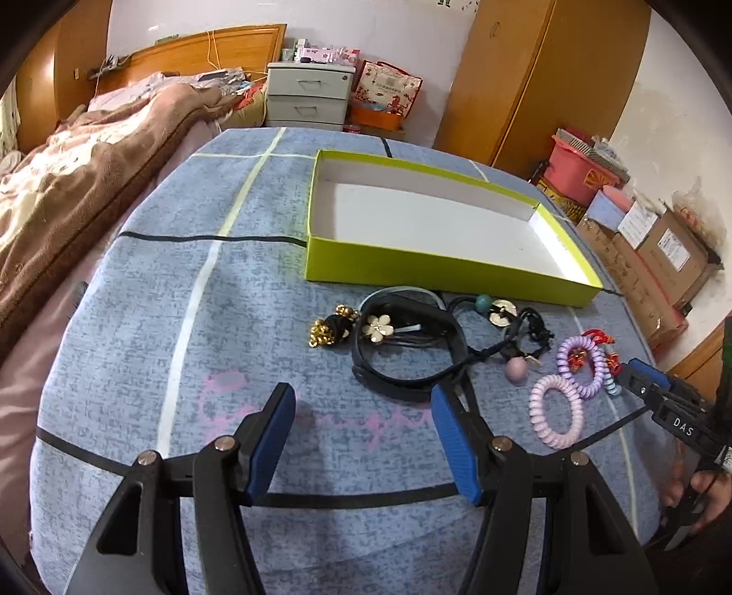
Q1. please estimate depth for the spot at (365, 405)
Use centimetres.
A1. 13.3cm

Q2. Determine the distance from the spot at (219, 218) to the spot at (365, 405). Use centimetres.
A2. 17.8cm

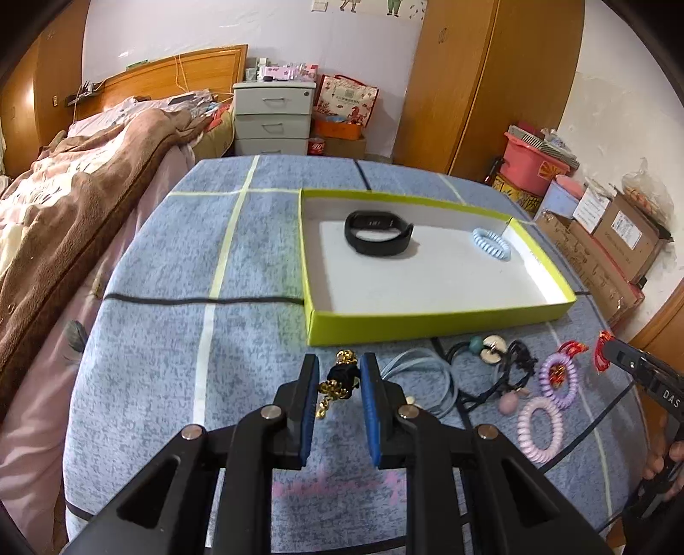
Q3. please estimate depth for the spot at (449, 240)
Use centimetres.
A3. 26.8cm

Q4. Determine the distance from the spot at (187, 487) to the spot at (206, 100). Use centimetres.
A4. 163.9cm

